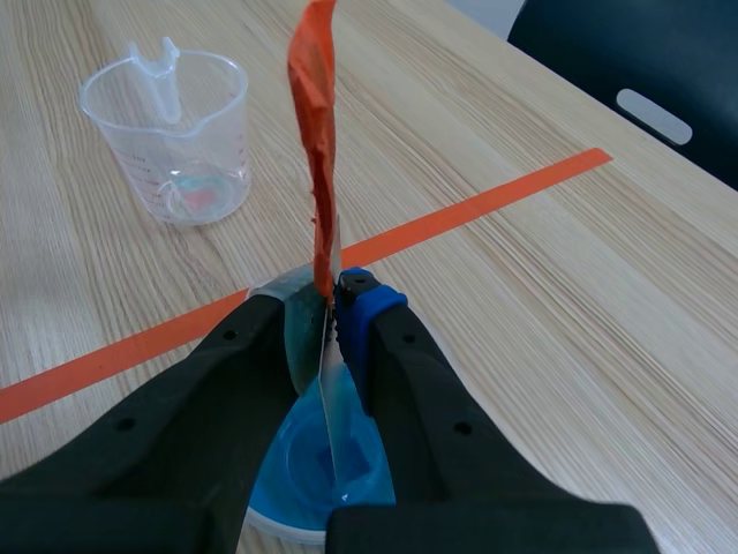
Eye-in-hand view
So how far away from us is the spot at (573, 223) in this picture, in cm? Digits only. 34.0
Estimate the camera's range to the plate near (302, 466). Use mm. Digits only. 212
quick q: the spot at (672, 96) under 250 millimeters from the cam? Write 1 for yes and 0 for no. 0
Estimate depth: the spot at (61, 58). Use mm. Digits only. 436
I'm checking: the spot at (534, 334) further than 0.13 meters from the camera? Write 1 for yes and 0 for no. 1
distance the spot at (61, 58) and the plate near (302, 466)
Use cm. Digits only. 46.5
